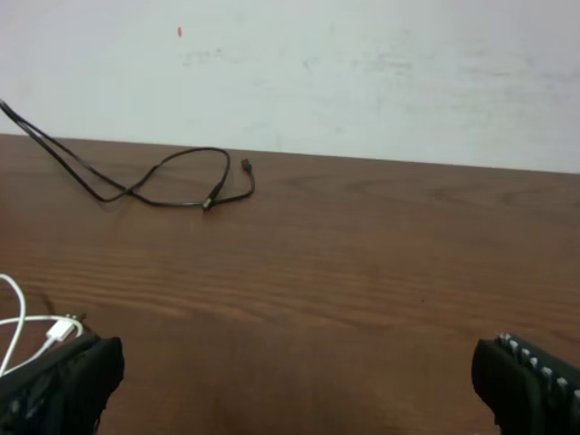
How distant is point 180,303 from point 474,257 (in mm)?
294

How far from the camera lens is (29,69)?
0.57 m

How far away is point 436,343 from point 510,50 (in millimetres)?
426

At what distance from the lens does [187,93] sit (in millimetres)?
575

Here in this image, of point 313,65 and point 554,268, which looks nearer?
point 554,268

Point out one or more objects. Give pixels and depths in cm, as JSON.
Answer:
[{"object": "pale wall", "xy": [396, 73], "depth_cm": 54.0}]

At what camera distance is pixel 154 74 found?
56.5cm

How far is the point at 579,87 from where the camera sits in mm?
532

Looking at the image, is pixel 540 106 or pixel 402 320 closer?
pixel 402 320

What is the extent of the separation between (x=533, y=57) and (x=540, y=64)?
0.01m

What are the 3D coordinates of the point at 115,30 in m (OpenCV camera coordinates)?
(-0.238, -0.255, 0.541)

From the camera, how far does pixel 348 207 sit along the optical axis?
18.87 inches

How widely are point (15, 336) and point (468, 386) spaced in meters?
0.33

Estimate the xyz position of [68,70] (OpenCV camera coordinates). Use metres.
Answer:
(-0.319, -0.212, 0.571)

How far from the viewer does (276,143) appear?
603mm

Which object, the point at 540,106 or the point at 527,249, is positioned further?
the point at 540,106

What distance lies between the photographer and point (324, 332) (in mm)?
312

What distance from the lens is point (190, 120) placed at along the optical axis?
0.59 metres
